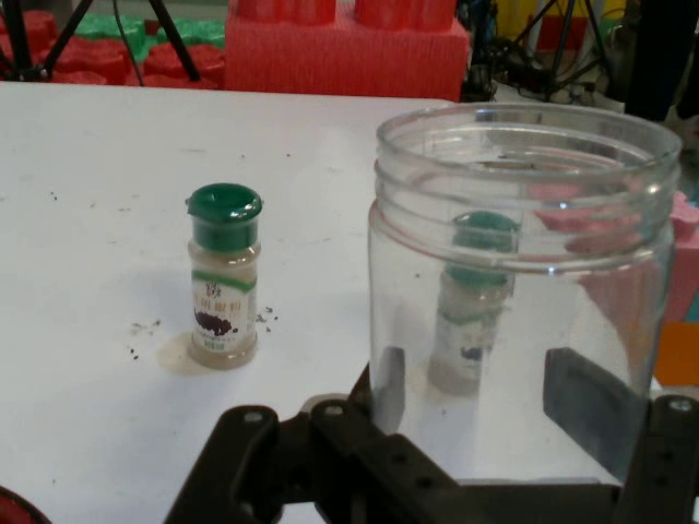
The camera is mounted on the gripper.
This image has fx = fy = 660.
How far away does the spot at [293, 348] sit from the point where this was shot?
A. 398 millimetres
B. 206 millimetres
A.

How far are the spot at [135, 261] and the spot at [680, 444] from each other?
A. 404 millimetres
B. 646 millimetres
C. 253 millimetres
A.

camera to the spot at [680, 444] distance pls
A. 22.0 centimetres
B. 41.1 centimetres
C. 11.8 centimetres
C.

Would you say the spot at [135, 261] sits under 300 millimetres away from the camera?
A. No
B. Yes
A.

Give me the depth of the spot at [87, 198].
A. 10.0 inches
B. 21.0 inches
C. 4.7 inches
B.

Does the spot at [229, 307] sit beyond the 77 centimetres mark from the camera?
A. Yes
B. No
B.

